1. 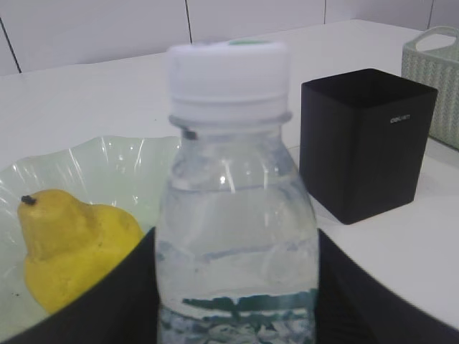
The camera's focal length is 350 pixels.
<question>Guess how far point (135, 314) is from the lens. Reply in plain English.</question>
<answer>About 7.8 cm from the camera.</answer>
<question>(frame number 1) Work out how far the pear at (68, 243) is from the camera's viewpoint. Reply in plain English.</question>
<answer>Looks like 20.1 cm.</answer>
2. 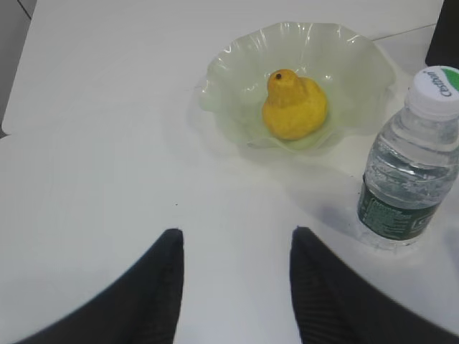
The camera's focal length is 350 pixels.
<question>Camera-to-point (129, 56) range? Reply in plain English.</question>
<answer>Roughly 59.1 cm.</answer>
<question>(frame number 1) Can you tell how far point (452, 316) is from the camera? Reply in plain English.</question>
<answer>21.2 cm or so.</answer>
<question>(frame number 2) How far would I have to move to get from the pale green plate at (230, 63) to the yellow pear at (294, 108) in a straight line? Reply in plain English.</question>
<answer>Estimated: 12.8 cm.</answer>
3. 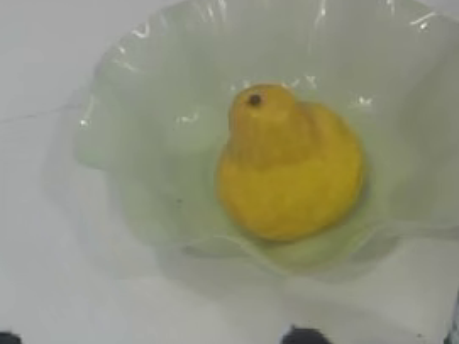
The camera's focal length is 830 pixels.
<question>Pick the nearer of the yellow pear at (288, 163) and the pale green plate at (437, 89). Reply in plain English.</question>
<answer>The yellow pear, by the look of it.</answer>
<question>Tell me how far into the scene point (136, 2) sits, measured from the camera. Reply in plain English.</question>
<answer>I'd say 59.9 cm.</answer>
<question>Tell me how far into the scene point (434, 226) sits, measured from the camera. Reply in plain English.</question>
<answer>Its depth is about 38.8 cm.</answer>
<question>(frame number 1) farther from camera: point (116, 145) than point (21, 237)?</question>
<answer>yes</answer>
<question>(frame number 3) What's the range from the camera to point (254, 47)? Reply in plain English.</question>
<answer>51.2 cm, roughly.</answer>
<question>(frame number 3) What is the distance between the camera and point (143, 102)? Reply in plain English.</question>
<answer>That's 48.1 cm.</answer>
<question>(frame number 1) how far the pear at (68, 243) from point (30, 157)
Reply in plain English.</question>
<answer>Around 14.5 cm, point to point.</answer>
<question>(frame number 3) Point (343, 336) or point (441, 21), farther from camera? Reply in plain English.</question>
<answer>Point (441, 21) is farther.</answer>
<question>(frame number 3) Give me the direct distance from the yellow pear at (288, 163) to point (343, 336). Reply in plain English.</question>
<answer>The distance is about 8.6 cm.</answer>
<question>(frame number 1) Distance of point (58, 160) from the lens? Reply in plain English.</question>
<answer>About 32.1 cm from the camera.</answer>
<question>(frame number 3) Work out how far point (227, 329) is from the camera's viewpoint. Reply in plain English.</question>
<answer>Approximately 40.9 cm.</answer>
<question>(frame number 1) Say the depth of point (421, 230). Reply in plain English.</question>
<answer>It's 27.9 cm away.</answer>
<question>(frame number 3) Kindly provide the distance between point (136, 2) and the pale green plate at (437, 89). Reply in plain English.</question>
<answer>Close to 23.4 cm.</answer>
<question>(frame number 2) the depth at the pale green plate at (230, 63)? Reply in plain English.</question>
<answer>It's about 46.5 cm away.</answer>
